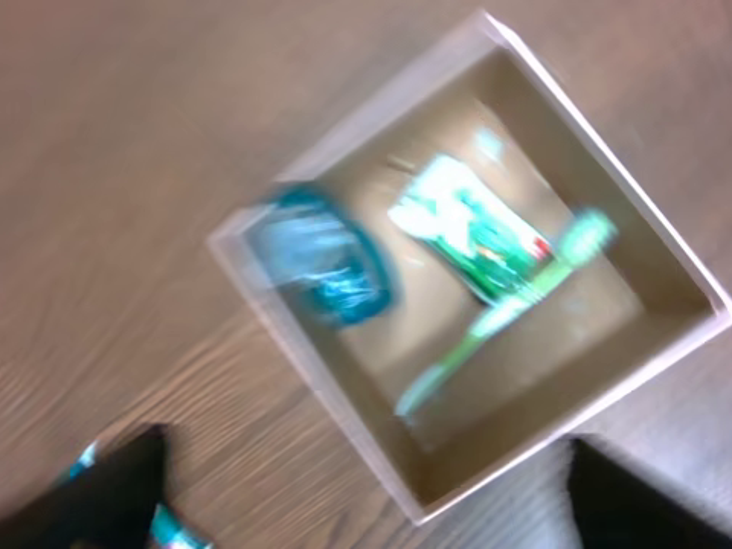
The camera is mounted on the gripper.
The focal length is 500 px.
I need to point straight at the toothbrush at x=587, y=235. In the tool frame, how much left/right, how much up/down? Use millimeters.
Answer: Right 143 mm; down 44 mm.
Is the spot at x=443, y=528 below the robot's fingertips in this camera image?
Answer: Yes.
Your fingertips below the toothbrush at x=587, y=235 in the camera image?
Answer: Yes.
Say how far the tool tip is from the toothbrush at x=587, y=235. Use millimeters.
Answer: 270 mm.
